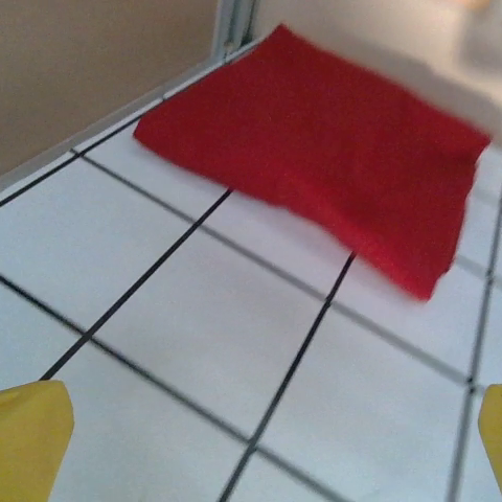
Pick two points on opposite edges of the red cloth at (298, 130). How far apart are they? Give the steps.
Actual size ~ 23.6 cm
Edges: (203, 78), (462, 221)
Size in pixels = sqrt((462 - 203)**2 + (221 - 78)**2) = 296 px
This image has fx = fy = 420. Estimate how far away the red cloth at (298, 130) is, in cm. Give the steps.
Distance = focal length * actual size / size in pixels = 420 * 23.6 / 296 = 33.5 cm
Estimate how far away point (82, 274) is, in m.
0.23
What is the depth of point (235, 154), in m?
0.29
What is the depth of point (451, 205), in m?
0.33
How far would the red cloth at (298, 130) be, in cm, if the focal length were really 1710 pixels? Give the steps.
Distance = focal length * actual size / size in pixels = 1710 * 23.6 / 296 = 136.3 cm
